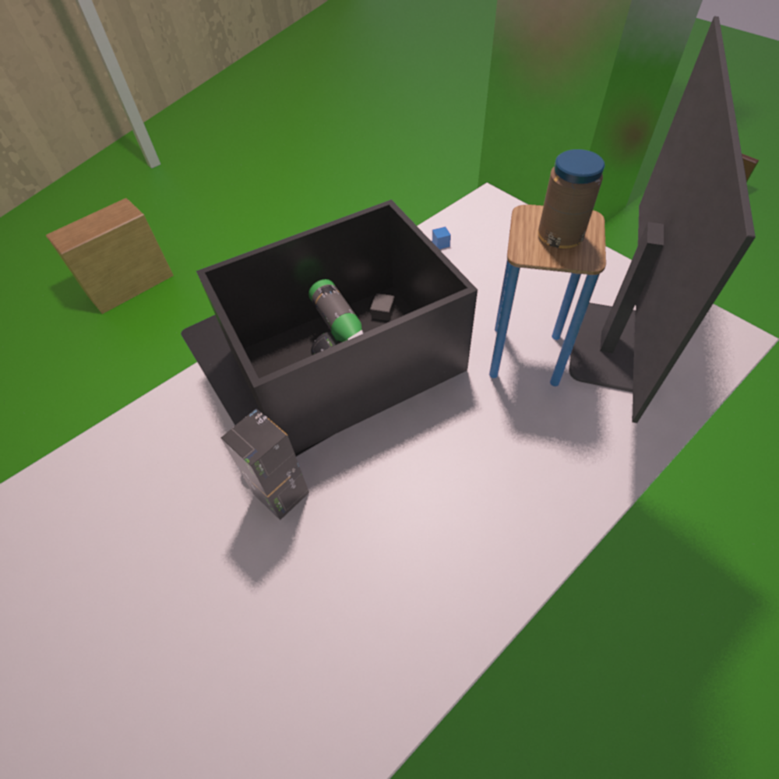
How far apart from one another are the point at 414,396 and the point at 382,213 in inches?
14.45

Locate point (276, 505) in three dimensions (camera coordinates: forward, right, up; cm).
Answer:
(84.9, -18.3, -18.7)

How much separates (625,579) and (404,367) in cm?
120.6

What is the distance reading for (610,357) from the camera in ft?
3.458

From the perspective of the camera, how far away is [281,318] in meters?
1.106

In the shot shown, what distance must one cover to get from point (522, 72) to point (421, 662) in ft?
7.372

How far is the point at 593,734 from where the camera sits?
142.9cm

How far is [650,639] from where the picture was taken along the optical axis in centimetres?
156.0

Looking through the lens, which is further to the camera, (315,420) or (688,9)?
(688,9)

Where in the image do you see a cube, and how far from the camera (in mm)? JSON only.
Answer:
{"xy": [441, 237], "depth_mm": 1257}

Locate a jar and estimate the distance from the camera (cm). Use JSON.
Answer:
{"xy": [570, 198], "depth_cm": 74.2}

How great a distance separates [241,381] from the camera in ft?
3.503

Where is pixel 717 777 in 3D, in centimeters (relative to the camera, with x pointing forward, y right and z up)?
(136.5, 85.0, -100.6)

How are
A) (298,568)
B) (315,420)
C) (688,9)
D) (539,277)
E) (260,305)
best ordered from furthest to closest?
(688,9) → (539,277) → (260,305) → (315,420) → (298,568)

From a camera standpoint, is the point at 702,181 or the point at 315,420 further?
the point at 315,420

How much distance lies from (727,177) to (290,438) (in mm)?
729

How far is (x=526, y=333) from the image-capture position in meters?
1.114

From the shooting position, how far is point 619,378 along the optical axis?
102.1 centimetres

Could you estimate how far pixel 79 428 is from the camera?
2.087 m
